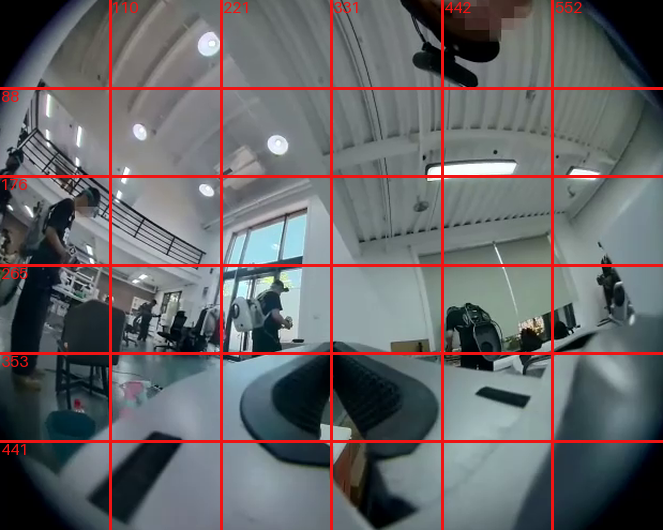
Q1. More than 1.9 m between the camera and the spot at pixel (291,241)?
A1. yes

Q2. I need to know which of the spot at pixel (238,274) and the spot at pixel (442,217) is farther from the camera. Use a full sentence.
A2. Looking at the spot at pixel (238,274) and the spot at pixel (442,217), the one further back is the spot at pixel (238,274).

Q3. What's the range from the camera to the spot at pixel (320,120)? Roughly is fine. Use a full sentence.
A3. The spot at pixel (320,120) appears at a camera distance of 1.2 m.

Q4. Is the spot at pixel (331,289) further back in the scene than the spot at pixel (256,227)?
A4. no

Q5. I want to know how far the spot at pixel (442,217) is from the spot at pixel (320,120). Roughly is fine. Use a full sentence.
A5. The vector from the spot at pixel (442,217) to the spot at pixel (320,120) has a length of 2.5 m.

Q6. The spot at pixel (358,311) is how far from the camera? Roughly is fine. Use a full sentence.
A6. The spot at pixel (358,311) appears at a camera distance of 2.8 m.

